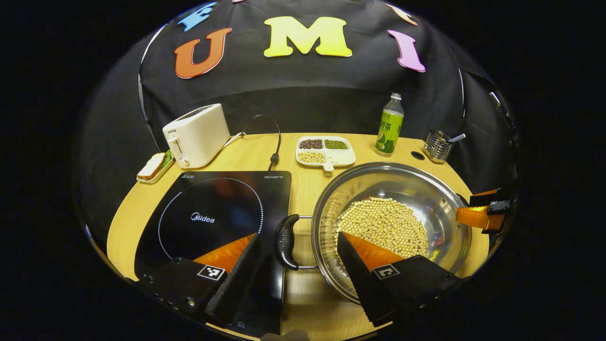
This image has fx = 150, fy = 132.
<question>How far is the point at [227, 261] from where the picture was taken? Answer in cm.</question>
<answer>Depth: 9 cm.</answer>
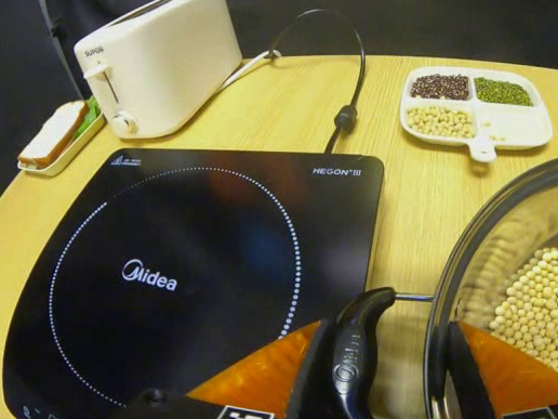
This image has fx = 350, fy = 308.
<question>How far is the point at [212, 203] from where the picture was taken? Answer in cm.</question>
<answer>Depth: 23 cm.</answer>
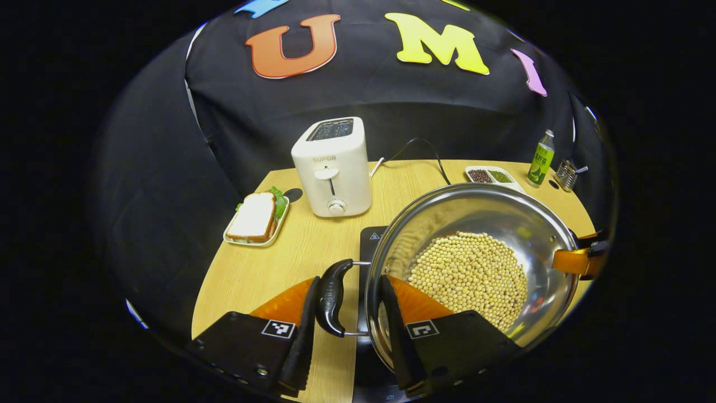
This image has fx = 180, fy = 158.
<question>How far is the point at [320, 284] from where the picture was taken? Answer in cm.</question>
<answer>Depth: 12 cm.</answer>
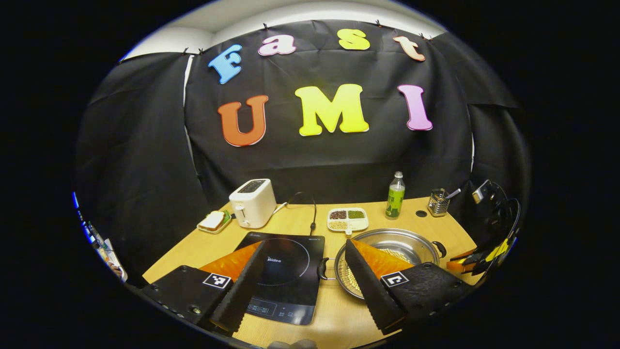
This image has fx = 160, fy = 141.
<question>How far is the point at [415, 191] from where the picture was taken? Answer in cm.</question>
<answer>Depth: 72 cm.</answer>
